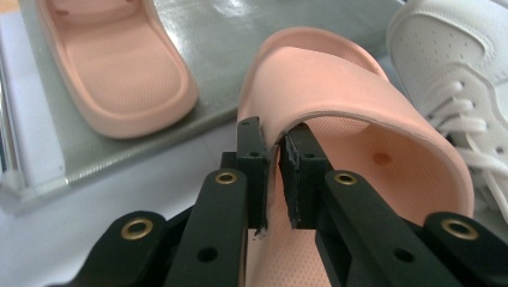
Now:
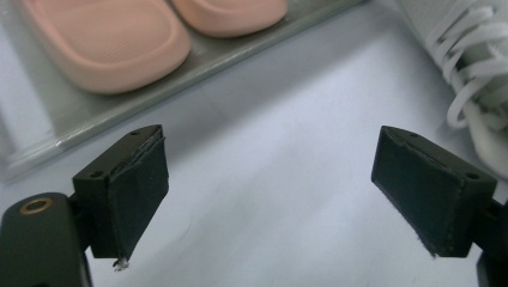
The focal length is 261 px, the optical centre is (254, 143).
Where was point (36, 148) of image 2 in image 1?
[46, 185]
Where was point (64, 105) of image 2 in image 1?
[77, 144]
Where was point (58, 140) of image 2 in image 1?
[66, 178]
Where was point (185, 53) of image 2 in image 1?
[191, 105]
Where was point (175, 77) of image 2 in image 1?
[180, 126]
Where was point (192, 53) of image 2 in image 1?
[199, 103]
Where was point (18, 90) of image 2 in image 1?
[40, 125]
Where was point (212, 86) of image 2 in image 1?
[213, 137]
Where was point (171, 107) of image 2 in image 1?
[173, 154]
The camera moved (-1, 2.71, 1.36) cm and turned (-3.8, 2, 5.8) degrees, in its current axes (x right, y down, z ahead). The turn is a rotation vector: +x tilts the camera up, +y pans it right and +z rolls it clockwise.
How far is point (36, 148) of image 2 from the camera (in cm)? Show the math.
Match in image 1: (46, 185)
Lens distortion: small
With the camera's turn undone = (46, 185) rotated by (3.8, -2, -5.8) degrees = (38, 190)
Parallax in y = 190 - 148 = 42 px
Pixels from centre = 190 - 143 = 47 px
Depth = (focal length × move down - pixels from centre × move ahead) / parallax = (261 × 2.71 - 47 × 1.36) / 42 = (707.31 - 63.92) / 42 = 643.39 / 42 = 15.3 cm
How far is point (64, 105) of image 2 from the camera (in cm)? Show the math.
Match in image 1: (77, 144)
Lens distortion: small
With the camera's turn undone = (77, 144) rotated by (3.8, -2, -5.8) degrees = (64, 145)
Parallax in y = 145 - 105 = 40 px
Pixels from centre = 145 - 143 = 2 px
Depth = (focal length × move down - pixels from centre × move ahead) / parallax = (261 × 2.71 - 2 × 1.36) / 40 = (707.31 - 2.72) / 40 = 704.59 / 40 = 17.6 cm
